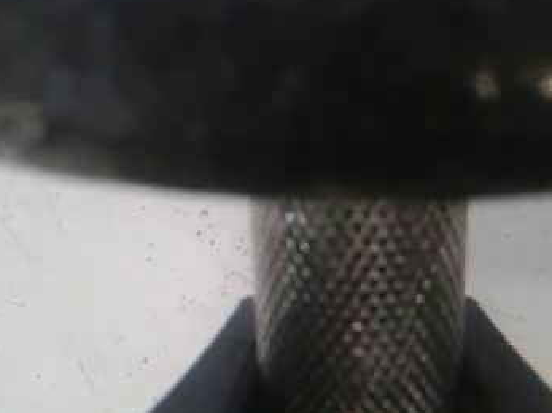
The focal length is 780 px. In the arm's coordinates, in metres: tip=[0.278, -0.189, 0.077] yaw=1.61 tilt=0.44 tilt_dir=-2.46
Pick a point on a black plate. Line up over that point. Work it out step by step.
Black plate: at (201, 8)
Going straight down, the gripper lands at: (356, 352)
Error right in the picture ~ -0.007 m
Error up in the picture ~ 0.047 m
Picture right, in the arm's axes = (cos(yaw), sin(yaw)) = (cos(1.61), sin(1.61)) = (-0.039, 0.999)
Picture up, in the arm's axes = (-sin(yaw), cos(yaw)) = (-0.999, -0.039)
Move = error right * picture right + error up * picture up = -0.007 * (-0.039, 0.999) + 0.047 * (-0.999, -0.039) = (-0.047, -0.009) m
Target = tip + move = (0.278, -0.189) + (-0.047, -0.009) = (0.231, -0.198) m
Distance to move = sqrt((-0.047)**2 + (-0.009)**2) = 0.048 m
Lined up before moving (within 0.02 m)? 0.048 >= 0.02, so no
